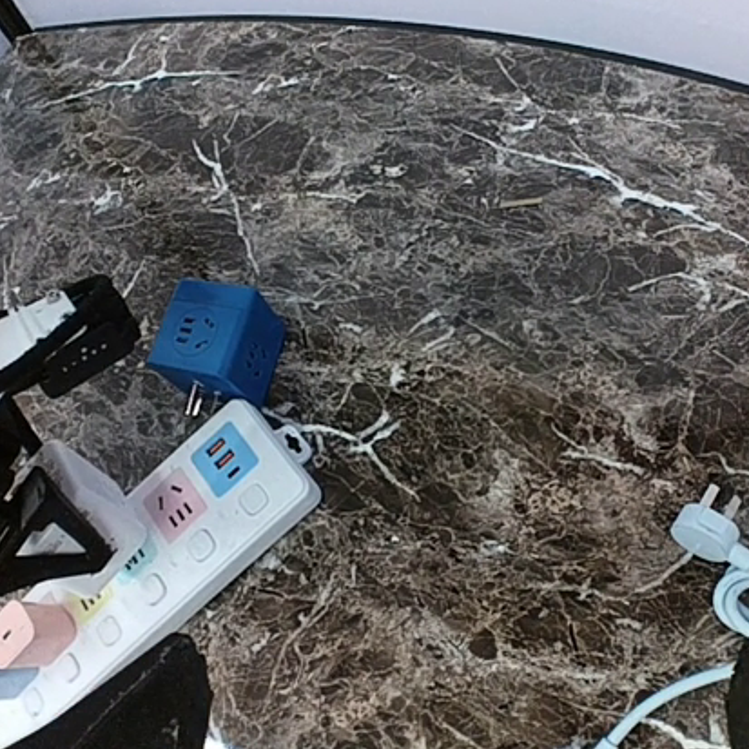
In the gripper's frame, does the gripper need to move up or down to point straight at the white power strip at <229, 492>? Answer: down
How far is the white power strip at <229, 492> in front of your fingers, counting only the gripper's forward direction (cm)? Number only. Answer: 20.6
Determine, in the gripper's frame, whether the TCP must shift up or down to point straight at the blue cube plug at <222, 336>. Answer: down
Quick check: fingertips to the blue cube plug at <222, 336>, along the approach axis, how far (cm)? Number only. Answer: 24.9
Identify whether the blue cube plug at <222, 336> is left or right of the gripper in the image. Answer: left
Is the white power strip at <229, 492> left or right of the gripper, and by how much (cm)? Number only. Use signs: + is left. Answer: 13.8
